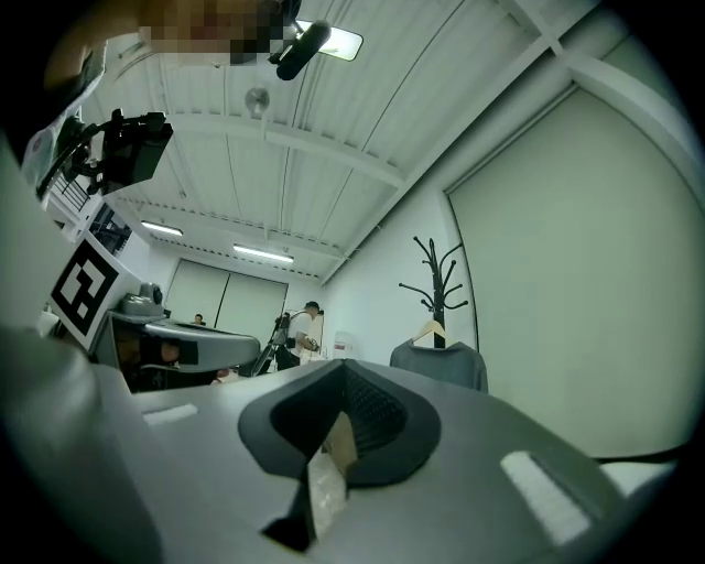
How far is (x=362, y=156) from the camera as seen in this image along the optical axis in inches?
56.50

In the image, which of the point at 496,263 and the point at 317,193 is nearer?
the point at 496,263

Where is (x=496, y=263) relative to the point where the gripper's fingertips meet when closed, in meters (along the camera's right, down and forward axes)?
(0.995, -0.155, 0.822)

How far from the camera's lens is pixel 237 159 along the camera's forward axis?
1.526 m

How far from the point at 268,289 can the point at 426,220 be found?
4.473 meters

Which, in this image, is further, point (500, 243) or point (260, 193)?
point (260, 193)

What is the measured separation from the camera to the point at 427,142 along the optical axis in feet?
4.099

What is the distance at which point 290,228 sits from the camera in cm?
284.2

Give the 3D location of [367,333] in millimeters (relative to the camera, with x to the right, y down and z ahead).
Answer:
(206, 738, 2177)

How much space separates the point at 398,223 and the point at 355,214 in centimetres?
72.8

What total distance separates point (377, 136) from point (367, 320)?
217.4 centimetres

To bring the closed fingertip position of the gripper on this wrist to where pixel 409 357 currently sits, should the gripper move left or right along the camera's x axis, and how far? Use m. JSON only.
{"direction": "right", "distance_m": 0.276}

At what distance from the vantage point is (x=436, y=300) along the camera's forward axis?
763mm

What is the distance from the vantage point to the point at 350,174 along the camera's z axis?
1.764m

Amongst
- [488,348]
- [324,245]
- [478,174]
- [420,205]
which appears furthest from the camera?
[324,245]

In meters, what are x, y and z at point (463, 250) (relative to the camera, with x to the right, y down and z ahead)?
(0.909, -0.230, 1.205)

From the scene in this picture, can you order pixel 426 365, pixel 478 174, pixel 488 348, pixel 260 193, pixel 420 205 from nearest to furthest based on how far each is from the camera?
pixel 426 365
pixel 488 348
pixel 478 174
pixel 420 205
pixel 260 193

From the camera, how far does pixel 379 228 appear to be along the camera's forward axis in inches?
96.02

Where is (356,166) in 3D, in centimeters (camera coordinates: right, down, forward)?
(4.2, -110.2, 145.7)

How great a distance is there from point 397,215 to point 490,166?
3.917 feet

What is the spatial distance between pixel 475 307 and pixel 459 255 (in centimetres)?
44.8

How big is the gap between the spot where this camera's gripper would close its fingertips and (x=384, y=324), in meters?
1.863

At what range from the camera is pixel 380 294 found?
209.7 cm

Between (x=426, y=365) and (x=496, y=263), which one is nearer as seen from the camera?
(x=426, y=365)

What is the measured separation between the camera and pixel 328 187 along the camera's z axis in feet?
6.470

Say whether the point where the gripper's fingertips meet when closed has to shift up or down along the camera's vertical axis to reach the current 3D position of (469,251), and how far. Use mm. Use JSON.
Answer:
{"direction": "up", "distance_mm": 267}

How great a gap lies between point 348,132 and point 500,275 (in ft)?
5.804
